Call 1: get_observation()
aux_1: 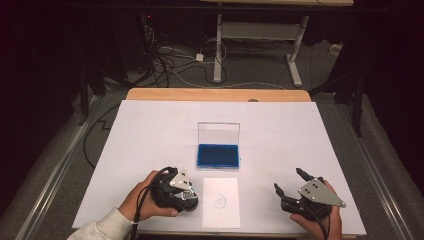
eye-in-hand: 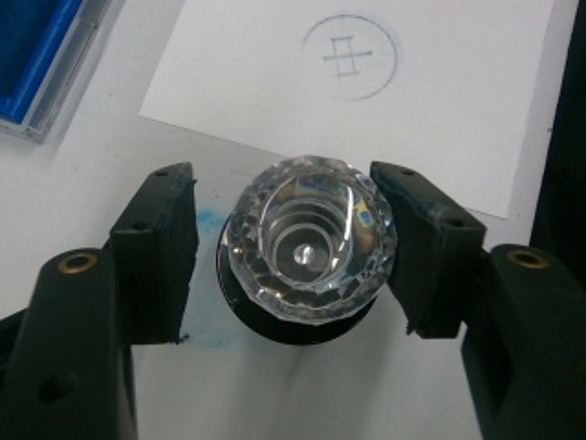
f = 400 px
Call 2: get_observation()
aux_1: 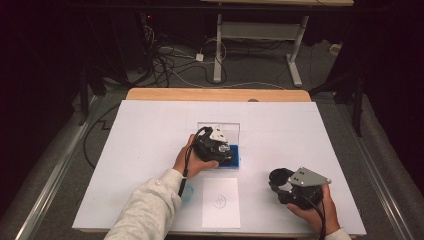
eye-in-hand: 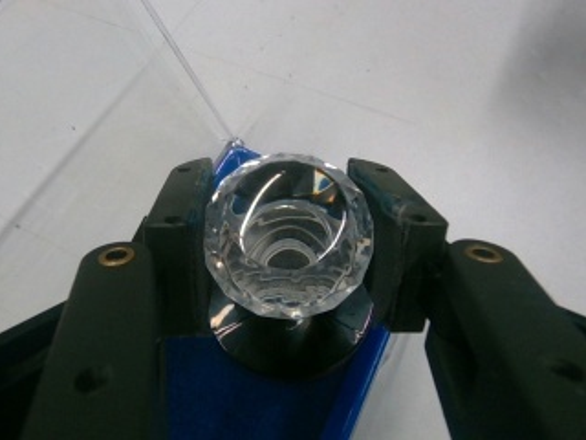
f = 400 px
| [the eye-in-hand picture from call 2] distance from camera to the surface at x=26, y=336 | 6.5 centimetres. |
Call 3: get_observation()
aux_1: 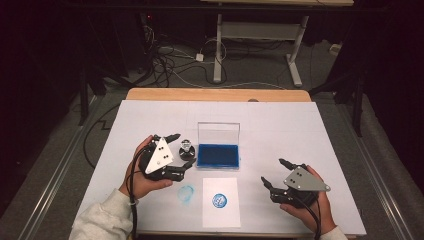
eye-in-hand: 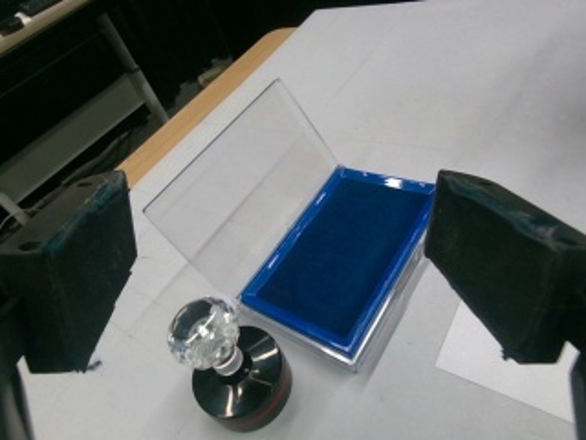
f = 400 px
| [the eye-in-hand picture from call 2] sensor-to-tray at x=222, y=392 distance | 12.1 centimetres. |
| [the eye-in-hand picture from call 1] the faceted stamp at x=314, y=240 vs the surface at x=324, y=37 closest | The faceted stamp at x=314, y=240. |
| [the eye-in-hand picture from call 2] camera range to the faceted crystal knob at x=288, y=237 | 10.1 centimetres. |
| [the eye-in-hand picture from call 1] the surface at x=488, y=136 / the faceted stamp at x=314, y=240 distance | 10.3 centimetres. |
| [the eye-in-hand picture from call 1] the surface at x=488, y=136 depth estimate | 15.9 centimetres. |
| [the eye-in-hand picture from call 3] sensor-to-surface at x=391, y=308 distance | 23.2 centimetres. |
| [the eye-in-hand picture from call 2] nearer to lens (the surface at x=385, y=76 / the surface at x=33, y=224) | The surface at x=33, y=224. |
